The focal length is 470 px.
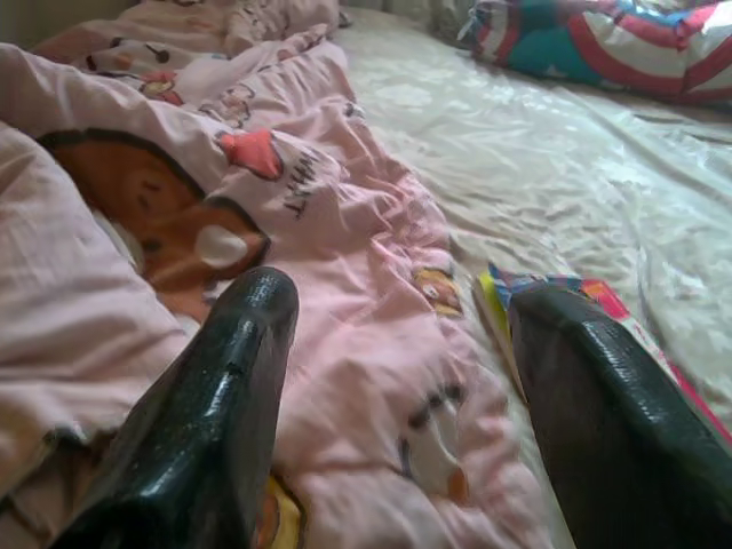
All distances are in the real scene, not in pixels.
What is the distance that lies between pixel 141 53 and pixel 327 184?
0.453m

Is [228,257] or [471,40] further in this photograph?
[471,40]

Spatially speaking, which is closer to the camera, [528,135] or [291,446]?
[291,446]

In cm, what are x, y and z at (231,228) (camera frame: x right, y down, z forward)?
(-11.5, -3.8, 38.3)

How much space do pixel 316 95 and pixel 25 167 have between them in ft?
1.440

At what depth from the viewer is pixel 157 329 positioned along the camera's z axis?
276 millimetres

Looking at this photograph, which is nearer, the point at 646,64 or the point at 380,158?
the point at 380,158

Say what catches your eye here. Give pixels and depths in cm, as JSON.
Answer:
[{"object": "book", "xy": [494, 304], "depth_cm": 40.7}]

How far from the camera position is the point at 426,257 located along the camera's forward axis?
1.423 ft

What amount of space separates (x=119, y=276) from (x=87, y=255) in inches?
0.85

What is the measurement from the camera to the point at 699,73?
1013 millimetres

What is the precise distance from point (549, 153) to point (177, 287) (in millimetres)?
633

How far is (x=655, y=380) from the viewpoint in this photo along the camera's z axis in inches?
2.48

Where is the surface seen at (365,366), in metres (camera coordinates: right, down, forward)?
(-0.002, 0.058, 0.285)

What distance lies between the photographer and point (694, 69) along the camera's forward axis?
101.2cm

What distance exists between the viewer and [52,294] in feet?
0.820

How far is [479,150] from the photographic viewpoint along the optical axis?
70.9cm

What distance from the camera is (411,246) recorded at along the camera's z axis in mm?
445
